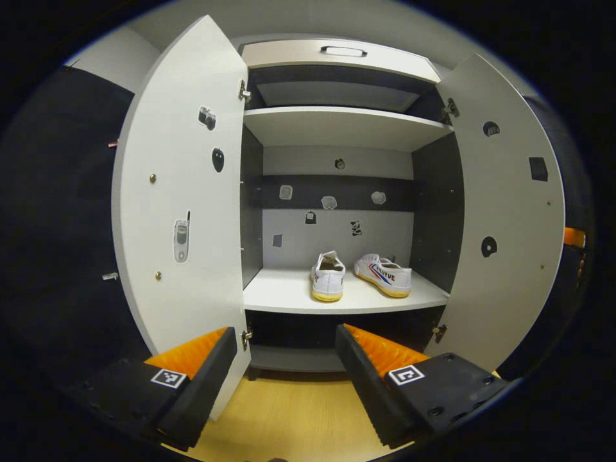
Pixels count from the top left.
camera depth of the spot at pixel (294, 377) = 18.2 inches.
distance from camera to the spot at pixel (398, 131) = 16.9 inches.
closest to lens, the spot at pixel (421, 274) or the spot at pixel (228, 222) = The spot at pixel (228, 222).
